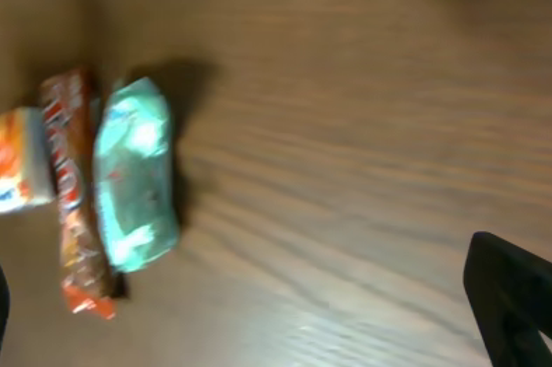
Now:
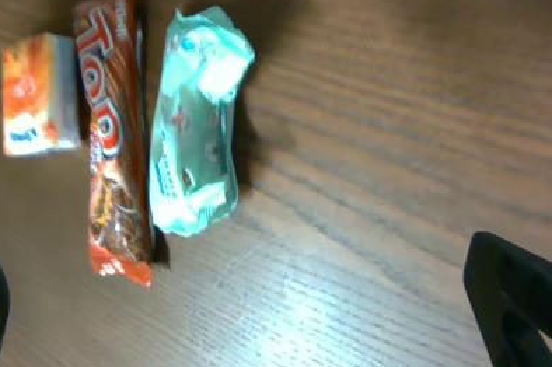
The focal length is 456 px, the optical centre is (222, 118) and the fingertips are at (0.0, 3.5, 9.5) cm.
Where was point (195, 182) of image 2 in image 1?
[133, 225]
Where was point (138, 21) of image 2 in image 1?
[92, 91]
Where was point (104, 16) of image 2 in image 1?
[64, 89]
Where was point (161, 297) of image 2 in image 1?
[127, 328]
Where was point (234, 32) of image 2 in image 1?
[155, 98]
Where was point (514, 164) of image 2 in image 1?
[384, 191]
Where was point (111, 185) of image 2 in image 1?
[76, 232]
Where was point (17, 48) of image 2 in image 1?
out of view
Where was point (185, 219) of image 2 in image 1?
[127, 257]
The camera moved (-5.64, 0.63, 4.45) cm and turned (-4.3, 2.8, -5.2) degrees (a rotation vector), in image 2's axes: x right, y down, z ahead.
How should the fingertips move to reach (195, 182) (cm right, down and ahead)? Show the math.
In image 1: (133, 225)
Lens distortion: small
With the camera's turn undone = (133, 225) rotated by (4.3, -2.8, 5.2) degrees = (103, 181)
Disparity in x = 103 - 195 = -92 px
Pixels from centre = 103 - 222 = -119 px
Depth = (focal length · move right - pixels from centre · move ahead) / disparity = (456 · (-5.64) - (-119) · 4.45) / (-92) = (-2571.84 - (-529.55)) / (-92) = -2042.29 / (-92) = 22.2 cm
Right of the camera = (x - centre x) · depth / focal length = (195 - 222) · 22.2 / 456 = -1.3 cm
Down from the camera = (y - centre y) · depth / focal length = (182 - 118) · 22.2 / 456 = 3.1 cm
Offset = (right, down, depth) - fingertips = (-1.3, 3.1, 22.2) - (0.0, 3.5, 9.5) = (-1.3, -0.4, 12.7) cm
Between the fingers? no
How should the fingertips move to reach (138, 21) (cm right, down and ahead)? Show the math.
In image 1: (92, 91)
Lens distortion: small
With the camera's turn undone = (92, 91) rotated by (4.3, -2.8, 5.2) degrees = (71, 43)
Disparity in x = 71 - 138 = -67 px
Pixels from centre = 71 - 222 = -151 px
Depth = (focal length · move right - pixels from centre · move ahead) / disparity = (456 · (-5.64) - (-151) · 4.45) / (-67) = (-2571.84 - (-671.95)) / (-67) = -1899.89 / (-67) = 28.4 cm
Right of the camera = (x - centre x) · depth / focal length = (138 - 222) · 28.4 / 456 = -5.2 cm
Down from the camera = (y - centre y) · depth / focal length = (21 - 118) · 28.4 / 456 = -6.0 cm
Offset = (right, down, depth) - fingertips = (-5.2, -6.0, 28.4) - (0.0, 3.5, 9.5) = (-5.2, -9.5, 18.9) cm
Between the fingers? no
